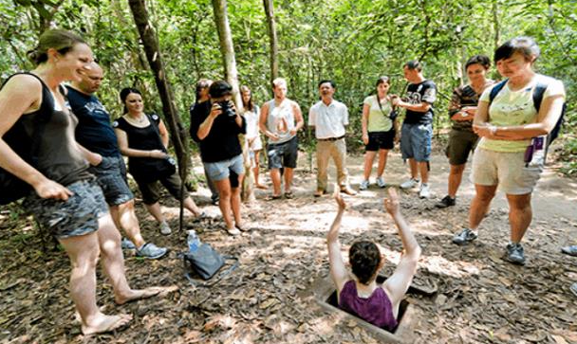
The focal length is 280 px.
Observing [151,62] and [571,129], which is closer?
[151,62]

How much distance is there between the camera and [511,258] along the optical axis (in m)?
2.98

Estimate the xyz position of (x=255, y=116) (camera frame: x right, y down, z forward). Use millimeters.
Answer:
(-669, -1137, 5714)

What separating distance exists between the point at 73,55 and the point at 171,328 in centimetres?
207

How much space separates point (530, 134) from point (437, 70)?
367 inches

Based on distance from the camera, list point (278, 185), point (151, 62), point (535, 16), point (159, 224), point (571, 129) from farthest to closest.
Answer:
1. point (571, 129)
2. point (535, 16)
3. point (278, 185)
4. point (159, 224)
5. point (151, 62)

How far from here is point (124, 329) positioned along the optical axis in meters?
2.21

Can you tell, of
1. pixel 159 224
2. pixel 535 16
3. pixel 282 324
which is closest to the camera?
pixel 282 324

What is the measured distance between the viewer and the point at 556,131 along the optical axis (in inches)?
109

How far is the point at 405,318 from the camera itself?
90.4 inches

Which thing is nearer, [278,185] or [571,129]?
[278,185]

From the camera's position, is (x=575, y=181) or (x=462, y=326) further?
(x=575, y=181)

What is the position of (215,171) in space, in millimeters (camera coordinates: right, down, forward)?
(-880, -12, 3405)

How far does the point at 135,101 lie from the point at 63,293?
2179 millimetres

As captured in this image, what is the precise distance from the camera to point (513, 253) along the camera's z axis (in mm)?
2977

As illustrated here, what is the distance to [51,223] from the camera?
5.77 ft

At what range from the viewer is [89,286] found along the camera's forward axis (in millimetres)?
2056

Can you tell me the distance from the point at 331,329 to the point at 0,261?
4255 mm

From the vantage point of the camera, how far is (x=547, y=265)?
2.95 metres

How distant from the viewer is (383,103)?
5431mm

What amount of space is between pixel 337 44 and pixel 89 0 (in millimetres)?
7305

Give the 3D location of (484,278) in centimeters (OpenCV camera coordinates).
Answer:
(191, 104, 279)

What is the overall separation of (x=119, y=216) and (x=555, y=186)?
298 inches
